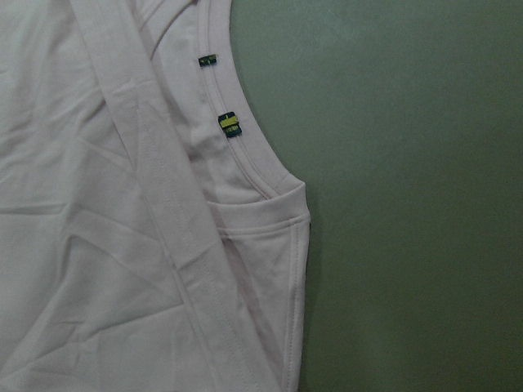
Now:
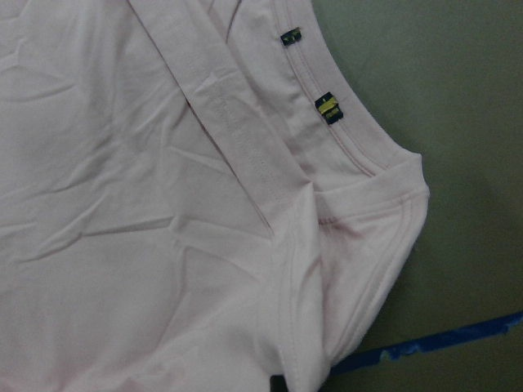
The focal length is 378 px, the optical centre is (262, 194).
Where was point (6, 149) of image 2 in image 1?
out of view
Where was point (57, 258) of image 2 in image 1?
out of view
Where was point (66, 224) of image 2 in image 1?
out of view
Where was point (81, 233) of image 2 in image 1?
out of view
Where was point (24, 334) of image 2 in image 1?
out of view
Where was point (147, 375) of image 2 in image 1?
out of view
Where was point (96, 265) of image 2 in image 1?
out of view
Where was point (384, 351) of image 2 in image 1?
out of view
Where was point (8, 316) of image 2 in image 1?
out of view
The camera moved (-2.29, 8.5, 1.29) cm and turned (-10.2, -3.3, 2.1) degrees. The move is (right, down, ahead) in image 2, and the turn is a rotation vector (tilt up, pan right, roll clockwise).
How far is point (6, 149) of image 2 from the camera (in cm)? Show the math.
Same point in image 1: out of view, so can't triangulate
Estimated depth ≈ 27.5 cm
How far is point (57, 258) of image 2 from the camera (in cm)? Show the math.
Same point in image 1: out of view, so can't triangulate
Estimated depth ≈ 27.4 cm
